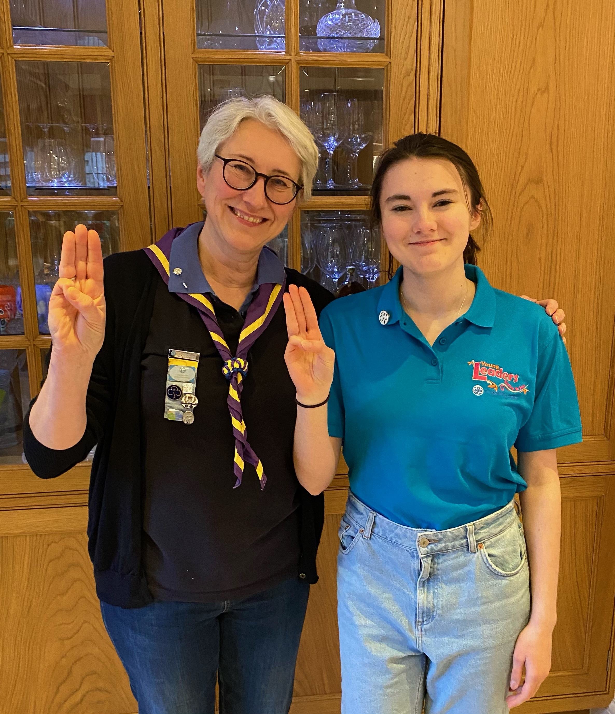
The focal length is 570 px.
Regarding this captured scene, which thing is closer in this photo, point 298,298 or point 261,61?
point 298,298

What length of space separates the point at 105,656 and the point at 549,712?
1420 millimetres

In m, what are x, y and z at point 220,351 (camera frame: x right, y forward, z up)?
(-0.17, 1.13, 0.01)

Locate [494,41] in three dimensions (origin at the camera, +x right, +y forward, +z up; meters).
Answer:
(0.49, 1.50, 0.83)

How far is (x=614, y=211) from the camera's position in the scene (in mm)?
1617

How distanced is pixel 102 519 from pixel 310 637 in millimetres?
868

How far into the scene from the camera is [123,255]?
1186 millimetres

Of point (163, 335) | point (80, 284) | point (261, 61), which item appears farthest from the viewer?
point (261, 61)

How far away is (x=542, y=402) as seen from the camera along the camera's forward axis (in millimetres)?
1121

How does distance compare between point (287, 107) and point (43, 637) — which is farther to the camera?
point (43, 637)

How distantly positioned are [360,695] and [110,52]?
62.0 inches

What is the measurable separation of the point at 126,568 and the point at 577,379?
1.34 m

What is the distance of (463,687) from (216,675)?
564 millimetres

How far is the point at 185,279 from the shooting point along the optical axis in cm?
116

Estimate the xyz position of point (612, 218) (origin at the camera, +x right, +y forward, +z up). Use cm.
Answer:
(87, 162, 39)

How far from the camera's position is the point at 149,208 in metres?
1.51

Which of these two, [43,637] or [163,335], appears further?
[43,637]

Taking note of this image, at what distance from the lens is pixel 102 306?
3.21 feet

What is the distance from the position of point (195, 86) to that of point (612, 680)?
7.20ft

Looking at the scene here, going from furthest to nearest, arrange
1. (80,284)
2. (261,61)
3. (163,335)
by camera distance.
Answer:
(261,61) > (163,335) > (80,284)

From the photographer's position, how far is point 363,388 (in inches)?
44.4

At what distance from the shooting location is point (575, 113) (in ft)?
5.12

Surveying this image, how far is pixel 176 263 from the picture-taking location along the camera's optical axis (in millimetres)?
1168
